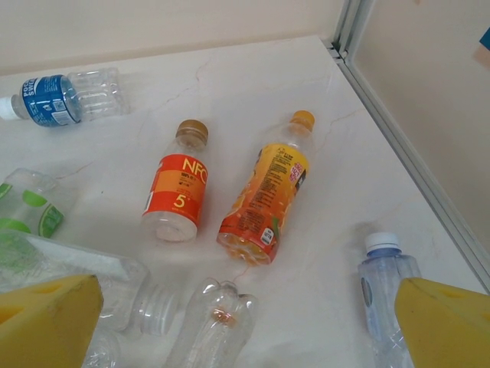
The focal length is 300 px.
Operator: Is the yellow-orange bottle near (268, 192) or the green-label bottle near (27, 211) located closer to the gripper's fingertips?
Robot: the yellow-orange bottle
Operator: If you compare how far the blue-label bottle near (61, 96) and the orange-label bottle near (178, 188) are from the gripper's fingertips, which one is farther?
Robot: the blue-label bottle
